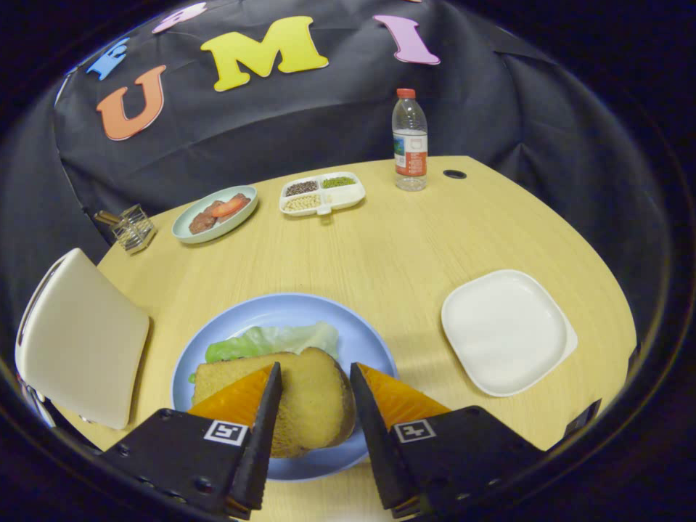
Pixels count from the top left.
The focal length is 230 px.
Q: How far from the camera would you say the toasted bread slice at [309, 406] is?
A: Seen from the camera, the toasted bread slice at [309, 406] lies at a depth of 10.7 centimeters.
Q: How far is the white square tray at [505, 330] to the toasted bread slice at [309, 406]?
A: The Euclidean distance from the white square tray at [505, 330] to the toasted bread slice at [309, 406] measures 19.2 centimeters.
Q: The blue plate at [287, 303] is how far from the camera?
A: The depth of the blue plate at [287, 303] is 21.6 centimeters.
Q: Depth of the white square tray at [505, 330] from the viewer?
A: Measured from the camera, the white square tray at [505, 330] is 18.0 centimeters away.
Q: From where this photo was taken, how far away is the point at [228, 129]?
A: Along the camera's viewing axis, the point at [228, 129] is 52.5 centimeters out.
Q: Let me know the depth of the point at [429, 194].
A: Measured from the camera, the point at [429, 194] is 41.6 centimeters away.
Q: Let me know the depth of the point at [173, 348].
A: Relative to the camera, the point at [173, 348] sits at a depth of 20.2 centimeters.
